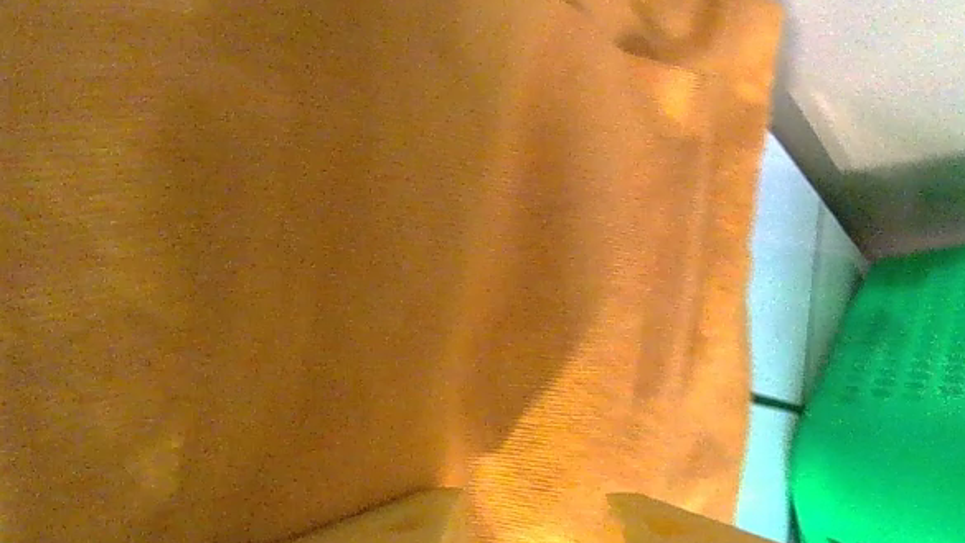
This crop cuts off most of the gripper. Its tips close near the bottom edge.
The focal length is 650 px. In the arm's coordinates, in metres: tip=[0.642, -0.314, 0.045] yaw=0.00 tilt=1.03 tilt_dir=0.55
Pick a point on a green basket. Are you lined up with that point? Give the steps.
Green basket: at (926, 446)
Spot straight below the gripper: (480, 508)
Gap right in the image ~ 0.205 m
Gap up in the image ~ -0.025 m, ignoring height (the point only appears above the landing spot because of the viewpoint)
Image right, in the arm's axes = (cos(yaw), sin(yaw)) = (cos(0.00), sin(0.00)) = (1.000, 0.000)
Image up, in the arm's axes = (-sin(yaw), cos(yaw)) = (0.000, 1.000)
Move = gap right * image right + gap up * image up = 0.205 * (1.000, 0.000) + (-0.025) * (0.000, 1.000) = (0.205, -0.025) m
Target = tip + move = (0.642, -0.314) + (0.205, -0.025) = (0.847, -0.339) m
Distance to move = sqrt(0.205**2 + (-0.025)**2) = 0.207 m
Lined up (within 0.02 m)? 0.207 >= 0.02, so no
